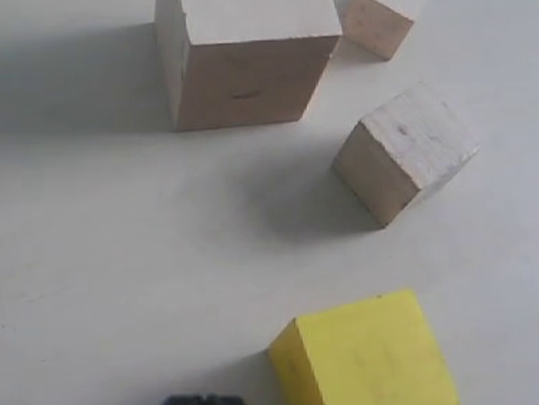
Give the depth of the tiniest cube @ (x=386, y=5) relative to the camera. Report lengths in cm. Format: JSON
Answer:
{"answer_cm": 42.2}
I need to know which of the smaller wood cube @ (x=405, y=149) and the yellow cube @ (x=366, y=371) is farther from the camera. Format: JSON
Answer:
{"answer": "smaller wood cube"}
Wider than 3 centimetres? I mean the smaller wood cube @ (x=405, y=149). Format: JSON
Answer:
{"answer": true}
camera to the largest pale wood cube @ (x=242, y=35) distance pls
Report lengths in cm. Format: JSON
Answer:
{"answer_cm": 34.5}
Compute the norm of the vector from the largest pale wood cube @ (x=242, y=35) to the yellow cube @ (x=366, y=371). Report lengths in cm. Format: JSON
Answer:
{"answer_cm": 16.9}
